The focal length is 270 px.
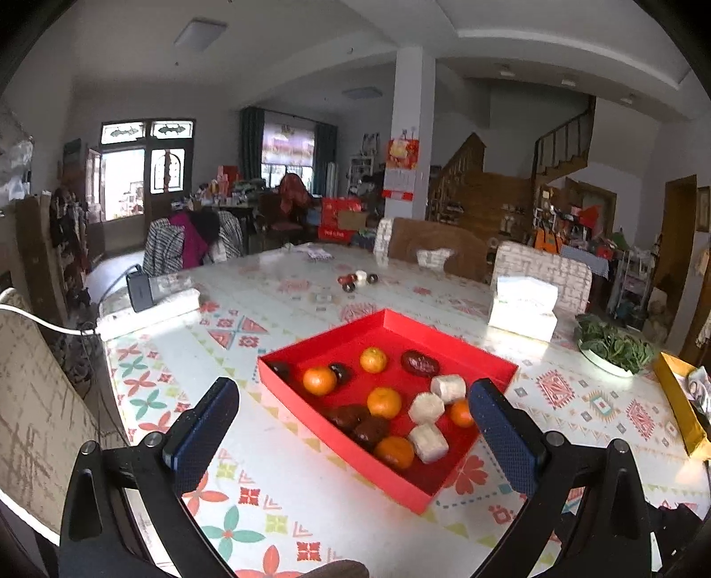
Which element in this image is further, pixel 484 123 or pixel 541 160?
pixel 484 123

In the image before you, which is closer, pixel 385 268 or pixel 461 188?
pixel 385 268

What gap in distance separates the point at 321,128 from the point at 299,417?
703.4cm

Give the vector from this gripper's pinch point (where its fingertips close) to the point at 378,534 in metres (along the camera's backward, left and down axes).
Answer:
(-0.015, -0.018, 0.138)

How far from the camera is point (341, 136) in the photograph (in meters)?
6.056

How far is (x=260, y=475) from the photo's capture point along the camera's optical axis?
18.6cm

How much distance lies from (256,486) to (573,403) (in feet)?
1.307

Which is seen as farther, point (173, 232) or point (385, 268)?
point (173, 232)

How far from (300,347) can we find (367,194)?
9.506 ft

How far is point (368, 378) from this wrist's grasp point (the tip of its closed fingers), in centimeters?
20.3

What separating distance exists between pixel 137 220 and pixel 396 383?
17.342 ft

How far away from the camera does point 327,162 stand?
6.261 metres

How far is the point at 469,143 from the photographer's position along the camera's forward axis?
3.691 m

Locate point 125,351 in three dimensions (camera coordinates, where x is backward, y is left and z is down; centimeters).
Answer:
(-30.3, 34.8, 7.8)

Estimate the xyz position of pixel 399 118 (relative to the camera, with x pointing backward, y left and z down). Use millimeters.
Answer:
(-2358, -466, -1876)

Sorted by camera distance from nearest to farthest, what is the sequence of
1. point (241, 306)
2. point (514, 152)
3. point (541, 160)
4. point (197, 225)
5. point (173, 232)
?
point (241, 306) < point (173, 232) < point (197, 225) < point (541, 160) < point (514, 152)

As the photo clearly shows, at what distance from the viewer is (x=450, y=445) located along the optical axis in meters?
0.228

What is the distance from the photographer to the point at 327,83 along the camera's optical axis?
3.863 meters

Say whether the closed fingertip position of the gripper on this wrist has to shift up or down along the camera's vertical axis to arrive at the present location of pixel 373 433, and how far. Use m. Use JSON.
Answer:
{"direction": "down", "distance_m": 0.079}

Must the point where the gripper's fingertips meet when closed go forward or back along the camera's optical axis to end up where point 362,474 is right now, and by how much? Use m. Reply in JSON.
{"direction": "forward", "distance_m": 0.067}

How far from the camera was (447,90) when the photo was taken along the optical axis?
3.605m

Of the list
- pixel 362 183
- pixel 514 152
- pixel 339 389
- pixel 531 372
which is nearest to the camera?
pixel 339 389

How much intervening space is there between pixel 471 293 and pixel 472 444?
0.521 m

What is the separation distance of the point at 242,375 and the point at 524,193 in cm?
433.5

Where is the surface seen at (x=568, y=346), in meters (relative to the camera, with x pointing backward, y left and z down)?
(-0.418, -0.426, 0.093)

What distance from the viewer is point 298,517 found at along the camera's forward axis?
0.155 meters

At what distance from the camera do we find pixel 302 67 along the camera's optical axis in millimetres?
2860
